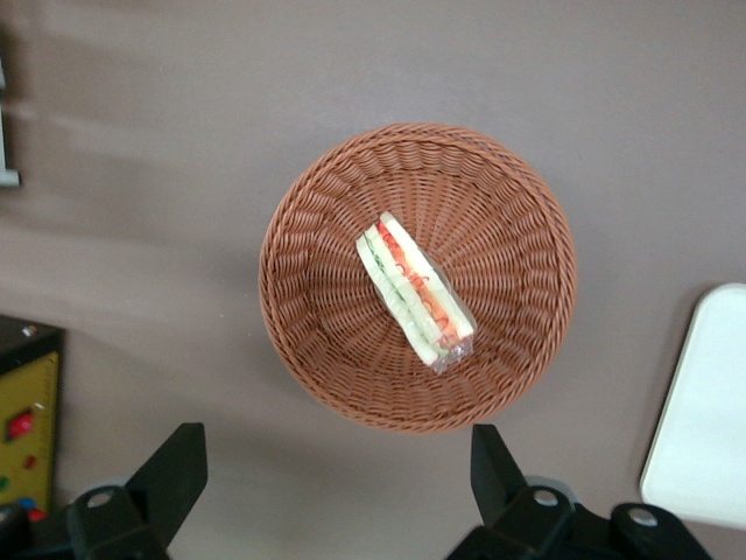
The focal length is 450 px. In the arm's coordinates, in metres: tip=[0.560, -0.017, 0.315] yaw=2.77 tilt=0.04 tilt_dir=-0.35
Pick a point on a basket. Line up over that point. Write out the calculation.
Basket: at (309, 338)
Where the gripper would land: (375, 288)
Offset right in the image ≈ -0.067 m
Offset up in the image ≈ -0.050 m
Image right, in the arm's axes = (cos(yaw), sin(yaw)) = (cos(2.77), sin(2.77)) = (-0.932, 0.363)
Image up, in the arm's axes = (-sin(yaw), cos(yaw)) = (-0.363, -0.932)
Move = offset right · image right + offset up · image up = -0.067 · (-0.932, 0.363) + (-0.050) · (-0.363, -0.932) = (0.081, 0.022) m
Goal = tip + move = (0.560, -0.017) + (0.081, 0.022) = (0.641, 0.005) m
Length of the move = √(0.081² + 0.022²) = 0.084 m
Already lined up (within 0.02 m)? 0.084 ≥ 0.02, so no
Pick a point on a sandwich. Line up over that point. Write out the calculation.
Sandwich: at (414, 291)
Where the gripper would land: (375, 288)
Offset right in the image ≈ 0.036 m
Offset up in the image ≈ 0.012 m
Image right, in the arm's axes = (cos(yaw), sin(yaw)) = (cos(2.77), sin(2.77)) = (-0.932, 0.363)
Image up, in the arm's axes = (-sin(yaw), cos(yaw)) = (-0.363, -0.932)
Move = offset right · image right + offset up · image up = 0.036 · (-0.932, 0.363) + 0.012 · (-0.363, -0.932) = (-0.038, 0.002) m
Goal = tip + move = (0.560, -0.017) + (-0.038, 0.002) = (0.522, -0.015) m
Length of the move = √((-0.038)² + 0.002²) = 0.038 m
Already lined up (within 0.02 m)? 0.038 ≥ 0.02, so no
